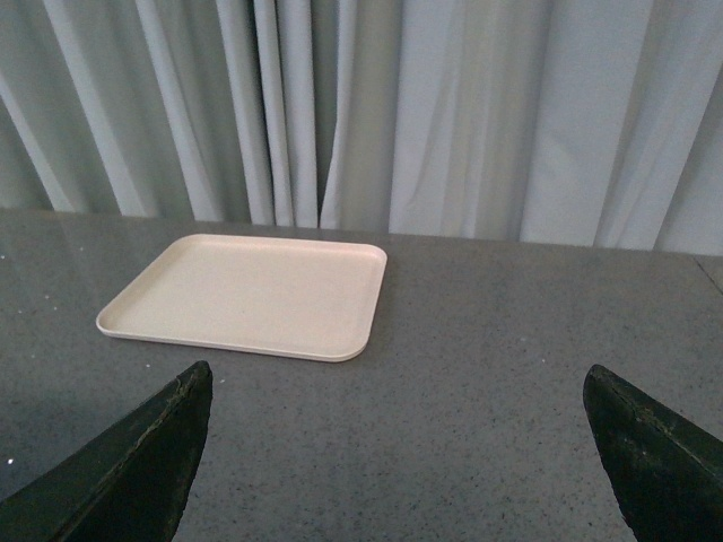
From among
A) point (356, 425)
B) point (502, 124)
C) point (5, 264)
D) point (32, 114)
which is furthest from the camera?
point (32, 114)

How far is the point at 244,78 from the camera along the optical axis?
0.582 metres

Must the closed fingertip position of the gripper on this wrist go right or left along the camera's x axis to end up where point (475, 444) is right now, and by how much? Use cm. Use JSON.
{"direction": "right", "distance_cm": 8.5}

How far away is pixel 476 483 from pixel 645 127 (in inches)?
17.94

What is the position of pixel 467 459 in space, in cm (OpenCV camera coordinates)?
(8.4, 14.5, 35.6)

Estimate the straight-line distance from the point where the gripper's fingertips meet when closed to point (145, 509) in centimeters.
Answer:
5.4

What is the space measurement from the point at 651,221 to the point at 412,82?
363 millimetres

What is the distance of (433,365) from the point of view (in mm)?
444

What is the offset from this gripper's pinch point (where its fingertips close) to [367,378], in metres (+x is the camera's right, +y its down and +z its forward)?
(-0.002, 0.076, 0.331)

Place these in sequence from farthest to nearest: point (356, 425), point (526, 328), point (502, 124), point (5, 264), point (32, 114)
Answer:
point (32, 114), point (5, 264), point (502, 124), point (526, 328), point (356, 425)

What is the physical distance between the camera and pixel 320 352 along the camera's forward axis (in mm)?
460

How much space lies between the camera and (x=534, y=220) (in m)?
0.628

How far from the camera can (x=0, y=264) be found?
2.045 feet

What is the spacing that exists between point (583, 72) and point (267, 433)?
507 mm

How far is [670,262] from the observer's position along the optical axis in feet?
1.981

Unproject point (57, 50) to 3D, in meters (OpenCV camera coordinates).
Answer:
(-0.436, -0.324, 0.637)

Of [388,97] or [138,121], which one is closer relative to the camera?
[388,97]

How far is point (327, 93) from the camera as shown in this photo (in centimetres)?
59.4

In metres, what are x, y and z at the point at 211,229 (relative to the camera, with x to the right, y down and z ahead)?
(-0.237, -0.074, 0.709)

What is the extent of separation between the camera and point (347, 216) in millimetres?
698

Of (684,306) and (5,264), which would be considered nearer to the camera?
(684,306)

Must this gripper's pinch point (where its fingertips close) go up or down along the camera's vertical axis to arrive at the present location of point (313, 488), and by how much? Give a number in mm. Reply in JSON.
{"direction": "down", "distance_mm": 137}

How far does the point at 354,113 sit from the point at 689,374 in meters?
0.484

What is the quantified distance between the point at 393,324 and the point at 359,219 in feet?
0.821

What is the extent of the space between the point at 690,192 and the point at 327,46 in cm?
49.9

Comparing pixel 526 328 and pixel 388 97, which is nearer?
pixel 526 328

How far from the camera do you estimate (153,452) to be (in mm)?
75
